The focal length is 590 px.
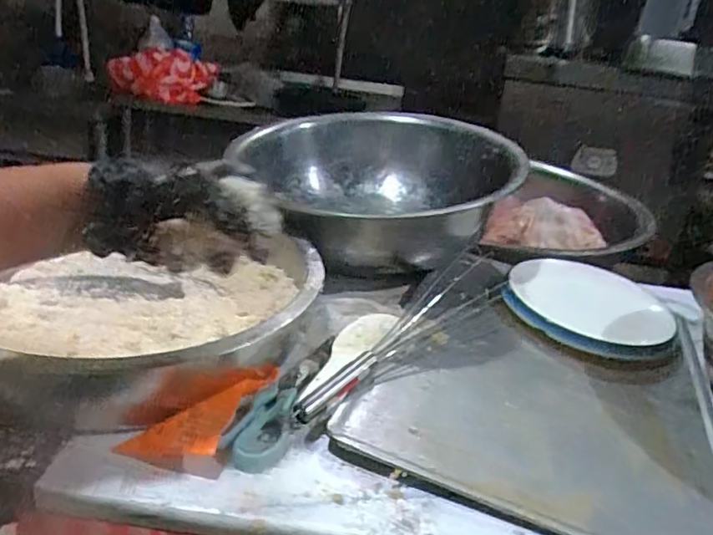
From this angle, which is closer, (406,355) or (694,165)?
(406,355)

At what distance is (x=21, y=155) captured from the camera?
1.209ft

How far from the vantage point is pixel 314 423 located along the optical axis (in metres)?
0.492

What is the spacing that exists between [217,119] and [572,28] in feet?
4.030

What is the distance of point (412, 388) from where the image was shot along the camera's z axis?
559 mm

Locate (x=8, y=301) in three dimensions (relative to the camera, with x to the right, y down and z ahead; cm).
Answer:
(-35.6, 3.5, 60.2)

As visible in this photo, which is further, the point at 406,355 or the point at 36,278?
the point at 36,278

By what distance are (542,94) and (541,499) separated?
1.835m

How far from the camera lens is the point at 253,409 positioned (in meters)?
0.495

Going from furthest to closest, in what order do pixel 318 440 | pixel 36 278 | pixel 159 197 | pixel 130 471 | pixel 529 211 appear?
pixel 529 211 > pixel 36 278 > pixel 318 440 > pixel 130 471 > pixel 159 197

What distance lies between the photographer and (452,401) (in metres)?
0.549

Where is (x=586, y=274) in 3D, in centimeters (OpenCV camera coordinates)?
(32.2, 1.0, 82.3)

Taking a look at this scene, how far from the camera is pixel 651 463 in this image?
0.519 m

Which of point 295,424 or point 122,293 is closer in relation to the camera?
point 295,424

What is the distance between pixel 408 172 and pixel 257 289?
427 millimetres

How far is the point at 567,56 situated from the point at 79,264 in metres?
1.779

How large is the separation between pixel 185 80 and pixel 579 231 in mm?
1686

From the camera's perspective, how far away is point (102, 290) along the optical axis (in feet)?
2.216

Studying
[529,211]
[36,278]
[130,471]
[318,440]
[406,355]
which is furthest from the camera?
[529,211]

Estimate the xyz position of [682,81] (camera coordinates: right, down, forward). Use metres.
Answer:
(1.017, -0.579, 1.831)

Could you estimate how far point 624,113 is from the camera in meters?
1.966

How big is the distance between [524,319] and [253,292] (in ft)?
1.052

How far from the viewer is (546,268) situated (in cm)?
81.2
